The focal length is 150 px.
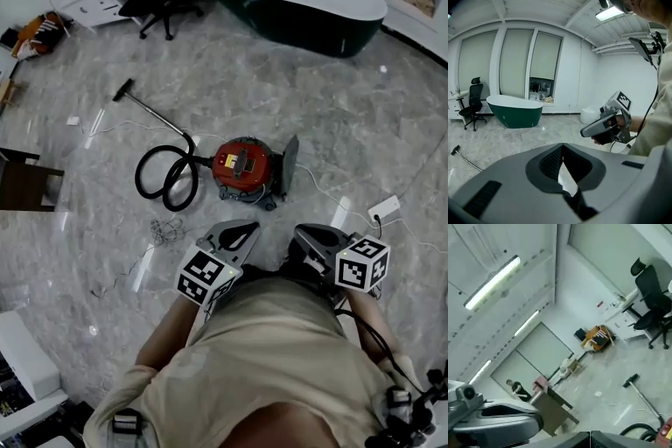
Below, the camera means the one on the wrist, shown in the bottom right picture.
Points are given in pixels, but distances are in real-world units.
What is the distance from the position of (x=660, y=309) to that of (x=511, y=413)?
7.775 ft

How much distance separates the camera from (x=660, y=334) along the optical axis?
2.094 metres

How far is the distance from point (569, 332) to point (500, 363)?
2.806 meters

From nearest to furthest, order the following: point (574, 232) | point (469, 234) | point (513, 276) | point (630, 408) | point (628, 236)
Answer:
point (630, 408) < point (469, 234) < point (628, 236) < point (574, 232) < point (513, 276)

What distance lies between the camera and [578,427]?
81.40 inches

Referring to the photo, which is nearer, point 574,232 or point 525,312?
point 574,232

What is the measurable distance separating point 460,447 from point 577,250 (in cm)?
390.2

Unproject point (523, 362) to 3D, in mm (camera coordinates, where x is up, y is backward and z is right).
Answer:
(-950, -5742, -1366)

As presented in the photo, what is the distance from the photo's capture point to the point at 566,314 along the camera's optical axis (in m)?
5.851

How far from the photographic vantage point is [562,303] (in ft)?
19.327

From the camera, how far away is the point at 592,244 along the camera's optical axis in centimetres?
286.7

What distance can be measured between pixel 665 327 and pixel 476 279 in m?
3.171

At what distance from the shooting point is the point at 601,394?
239.6 cm

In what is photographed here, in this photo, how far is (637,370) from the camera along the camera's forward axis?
201.8cm

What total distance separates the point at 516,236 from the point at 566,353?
412.0cm

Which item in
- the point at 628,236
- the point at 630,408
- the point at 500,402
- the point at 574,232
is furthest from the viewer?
the point at 574,232

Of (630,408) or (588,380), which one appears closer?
(630,408)

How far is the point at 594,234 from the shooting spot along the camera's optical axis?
2625 millimetres

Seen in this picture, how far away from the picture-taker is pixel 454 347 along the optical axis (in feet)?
10.639

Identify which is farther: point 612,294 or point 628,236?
point 612,294

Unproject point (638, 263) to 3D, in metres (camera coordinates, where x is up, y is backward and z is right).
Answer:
(1.116, -2.057, 1.120)

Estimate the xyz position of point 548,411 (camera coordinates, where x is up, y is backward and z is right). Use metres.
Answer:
(-1.113, -2.157, -0.202)

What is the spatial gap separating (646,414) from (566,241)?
3562 millimetres
